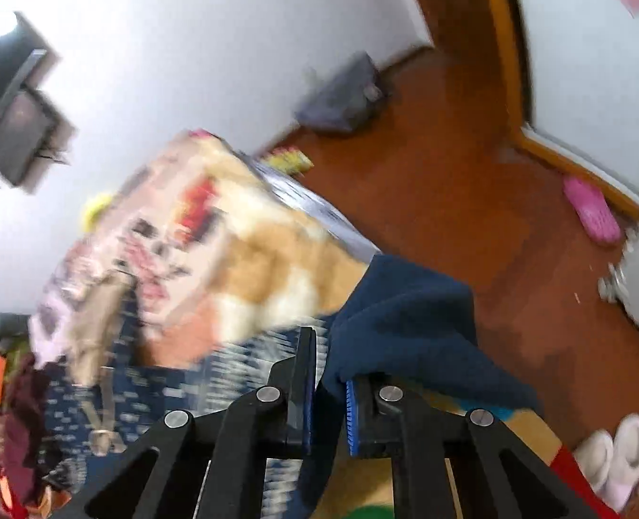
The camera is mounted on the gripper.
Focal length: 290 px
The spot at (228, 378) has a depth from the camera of 0.203m.
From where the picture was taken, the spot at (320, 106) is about 1.167m away.
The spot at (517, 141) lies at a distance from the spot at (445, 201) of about 0.358m.
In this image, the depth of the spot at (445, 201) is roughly 0.869m.
